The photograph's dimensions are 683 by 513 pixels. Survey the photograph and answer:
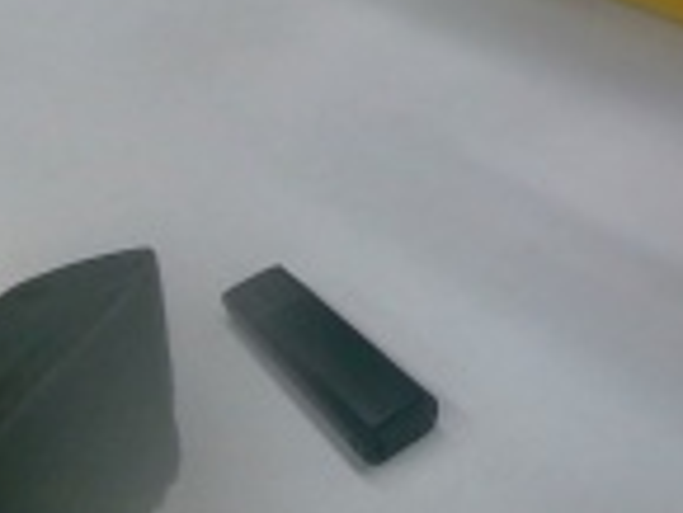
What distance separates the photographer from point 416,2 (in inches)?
14.31

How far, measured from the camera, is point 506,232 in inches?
10.04

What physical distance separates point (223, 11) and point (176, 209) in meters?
0.118

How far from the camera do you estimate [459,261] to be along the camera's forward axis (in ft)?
0.819

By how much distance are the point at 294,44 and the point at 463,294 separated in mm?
143

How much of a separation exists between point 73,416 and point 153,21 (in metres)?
0.319

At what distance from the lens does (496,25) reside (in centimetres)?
34.0

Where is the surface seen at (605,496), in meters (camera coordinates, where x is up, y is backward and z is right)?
(-0.045, -0.189, 0.050)

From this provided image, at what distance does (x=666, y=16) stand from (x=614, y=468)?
0.187 m

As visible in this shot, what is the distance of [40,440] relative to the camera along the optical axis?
0.076 metres

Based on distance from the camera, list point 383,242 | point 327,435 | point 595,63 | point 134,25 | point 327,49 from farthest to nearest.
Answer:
point 134,25 > point 327,49 > point 595,63 > point 383,242 > point 327,435

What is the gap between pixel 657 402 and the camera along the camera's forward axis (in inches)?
8.00

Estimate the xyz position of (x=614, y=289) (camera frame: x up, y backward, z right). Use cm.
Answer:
(-0.8, -23.2, 6.3)

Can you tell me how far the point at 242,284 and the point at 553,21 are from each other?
6.14 inches

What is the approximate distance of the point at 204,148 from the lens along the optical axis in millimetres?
308

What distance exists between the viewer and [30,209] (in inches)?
11.70

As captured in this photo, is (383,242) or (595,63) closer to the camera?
(383,242)

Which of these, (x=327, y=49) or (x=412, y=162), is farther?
(x=327, y=49)

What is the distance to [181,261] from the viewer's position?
26.9 centimetres

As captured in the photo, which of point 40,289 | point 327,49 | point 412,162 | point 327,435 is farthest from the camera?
point 327,49

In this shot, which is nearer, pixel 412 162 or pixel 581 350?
pixel 581 350

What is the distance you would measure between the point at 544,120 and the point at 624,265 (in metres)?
0.069

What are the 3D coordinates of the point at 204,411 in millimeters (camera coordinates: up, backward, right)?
(-32, -226, -27)
